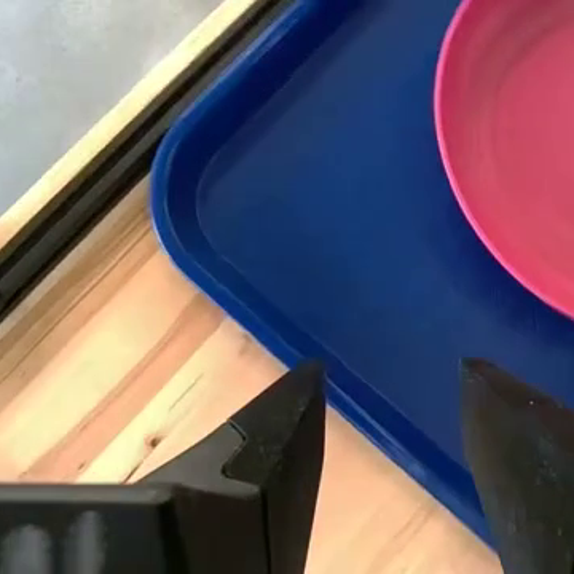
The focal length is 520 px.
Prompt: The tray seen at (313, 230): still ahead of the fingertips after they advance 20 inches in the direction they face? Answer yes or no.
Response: No

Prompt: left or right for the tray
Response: Left

